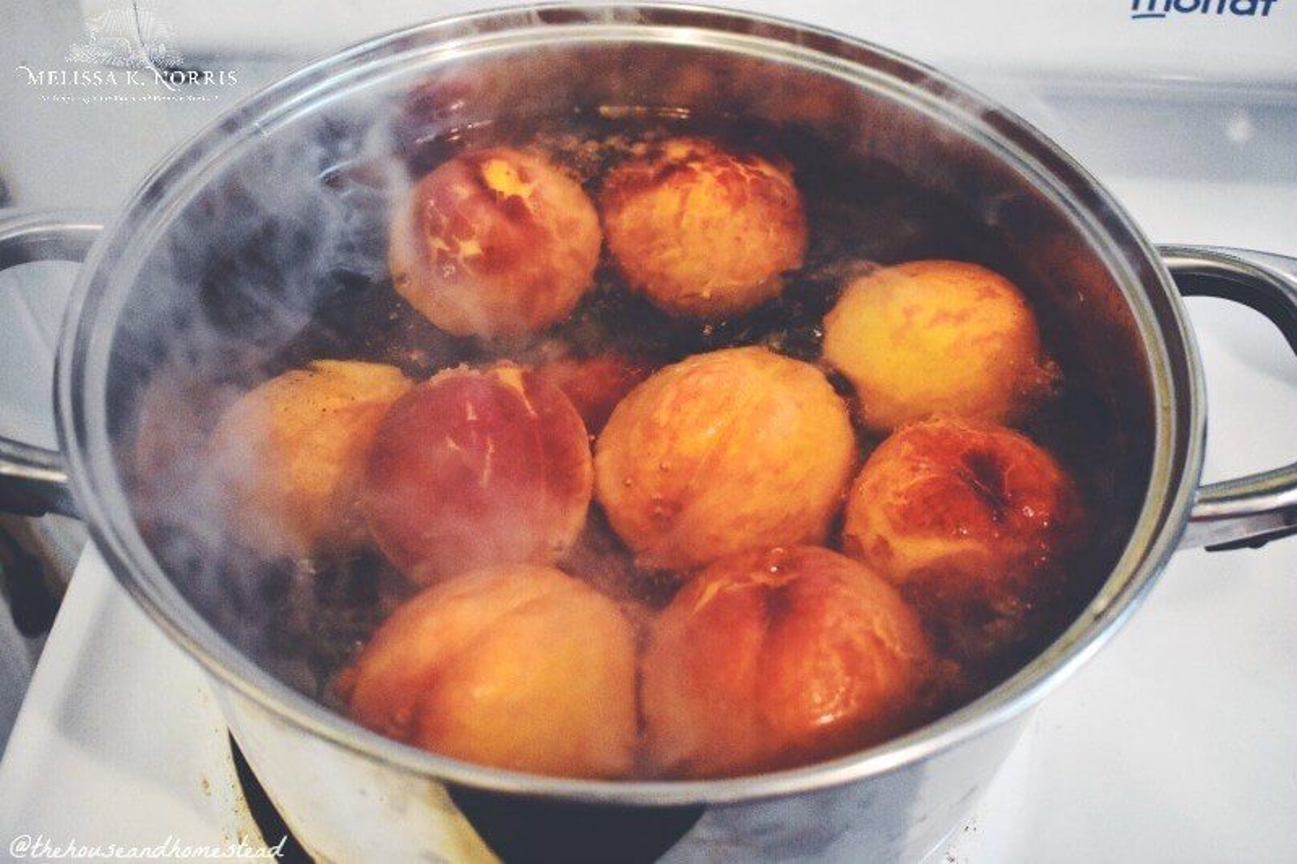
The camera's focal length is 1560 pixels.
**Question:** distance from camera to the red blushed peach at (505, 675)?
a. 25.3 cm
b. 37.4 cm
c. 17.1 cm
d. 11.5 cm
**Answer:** b

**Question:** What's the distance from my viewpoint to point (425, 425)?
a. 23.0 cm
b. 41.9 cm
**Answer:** b

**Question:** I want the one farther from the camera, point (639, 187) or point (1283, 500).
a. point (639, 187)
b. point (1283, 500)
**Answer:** a

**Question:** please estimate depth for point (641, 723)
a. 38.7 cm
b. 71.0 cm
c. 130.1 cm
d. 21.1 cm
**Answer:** a

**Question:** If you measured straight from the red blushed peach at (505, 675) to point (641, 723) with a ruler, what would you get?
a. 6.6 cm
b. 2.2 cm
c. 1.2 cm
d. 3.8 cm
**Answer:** d

